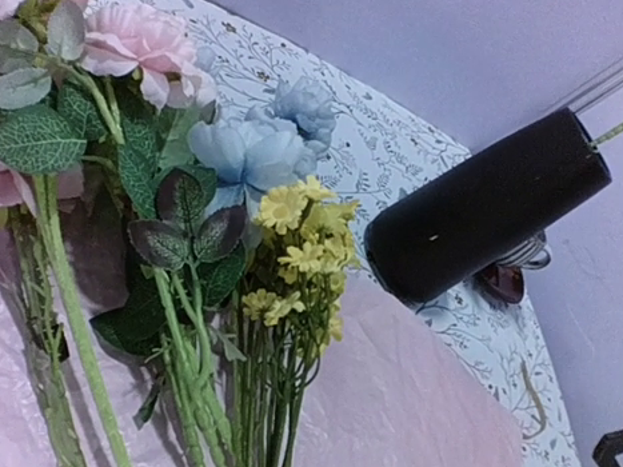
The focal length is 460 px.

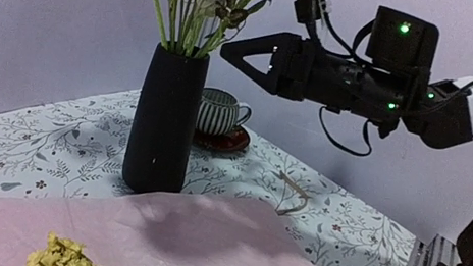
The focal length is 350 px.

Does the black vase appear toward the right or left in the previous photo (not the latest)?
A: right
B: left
A: right
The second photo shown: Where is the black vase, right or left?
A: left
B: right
A: left
